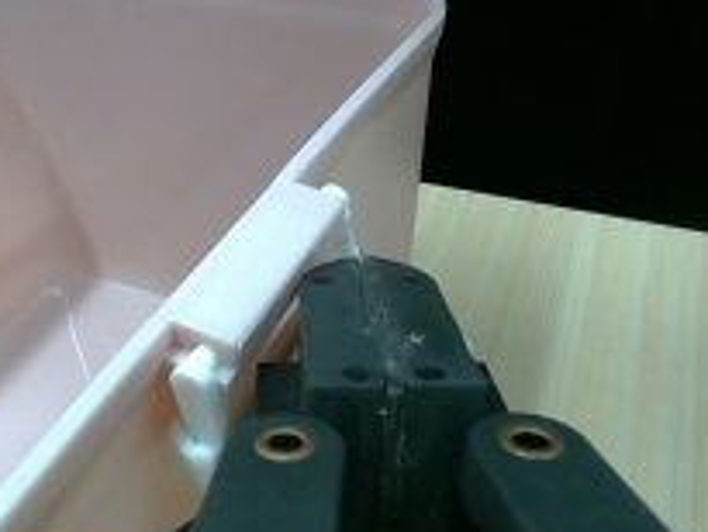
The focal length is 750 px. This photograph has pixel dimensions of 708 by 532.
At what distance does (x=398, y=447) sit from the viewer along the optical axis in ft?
0.246

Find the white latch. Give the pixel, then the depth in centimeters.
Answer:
(260, 285), 8.2 centimeters

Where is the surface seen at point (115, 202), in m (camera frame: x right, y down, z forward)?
(-0.084, -0.023, 0.259)

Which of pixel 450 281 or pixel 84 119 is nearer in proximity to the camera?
pixel 84 119

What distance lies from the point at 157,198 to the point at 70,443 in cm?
19.1

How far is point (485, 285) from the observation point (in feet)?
0.949

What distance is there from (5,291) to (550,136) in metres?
0.571

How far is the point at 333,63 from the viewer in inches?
7.89

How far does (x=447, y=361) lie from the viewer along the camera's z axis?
0.255 ft

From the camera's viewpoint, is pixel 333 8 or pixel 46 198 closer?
pixel 333 8

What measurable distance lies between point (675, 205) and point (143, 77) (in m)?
0.605

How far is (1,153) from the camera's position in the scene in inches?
9.49

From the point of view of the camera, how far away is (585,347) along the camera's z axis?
0.263m

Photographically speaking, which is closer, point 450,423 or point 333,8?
point 450,423

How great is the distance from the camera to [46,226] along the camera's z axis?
26.4 centimetres

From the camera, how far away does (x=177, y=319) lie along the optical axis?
76 mm

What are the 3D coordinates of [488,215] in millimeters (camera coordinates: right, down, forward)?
(57, -21, 325)

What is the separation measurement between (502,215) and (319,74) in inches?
5.67
